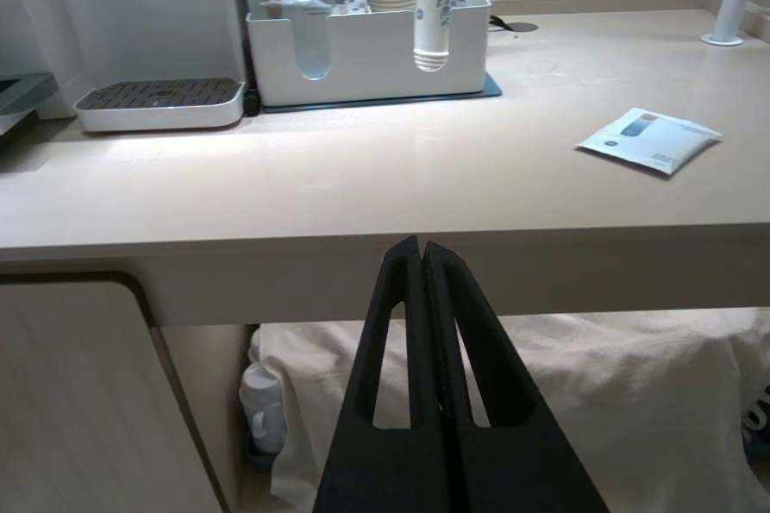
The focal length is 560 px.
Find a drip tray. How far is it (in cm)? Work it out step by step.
Pixel: (159, 104)
Edges: (74, 108), (241, 101)
Span in the image = √((241 − 74)² + (108 − 101)²) = 167 px
Actual span ≈ 18.8 cm
Distance = focal length × actual span ÷ span in the image = 560 × 18.8 ÷ 167 = 63.0 cm
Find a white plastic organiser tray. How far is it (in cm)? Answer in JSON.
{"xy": [374, 71], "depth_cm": 66.7}
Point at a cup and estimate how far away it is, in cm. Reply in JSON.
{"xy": [428, 14], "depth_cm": 64.2}
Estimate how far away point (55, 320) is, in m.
0.517
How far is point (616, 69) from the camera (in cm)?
75.9
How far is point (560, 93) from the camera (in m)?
0.698
